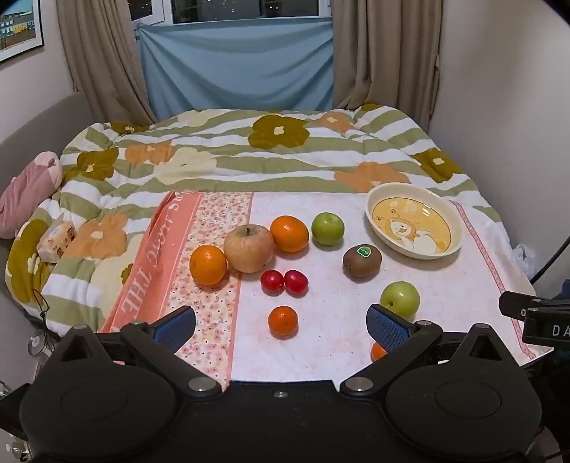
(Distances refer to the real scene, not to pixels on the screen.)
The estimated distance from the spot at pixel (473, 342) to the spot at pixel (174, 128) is 145.3 centimetres.
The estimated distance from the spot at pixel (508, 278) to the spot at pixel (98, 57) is 195.4 centimetres.
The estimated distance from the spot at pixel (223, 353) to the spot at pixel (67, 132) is 144.8 centimetres.
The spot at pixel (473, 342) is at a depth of 7.1 centimetres.
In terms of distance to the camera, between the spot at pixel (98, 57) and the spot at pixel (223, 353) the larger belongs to the spot at pixel (98, 57).
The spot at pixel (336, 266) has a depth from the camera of 40.4 centimetres.
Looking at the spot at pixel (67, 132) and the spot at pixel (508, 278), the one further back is the spot at pixel (67, 132).
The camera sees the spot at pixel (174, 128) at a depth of 120.9 centimetres.
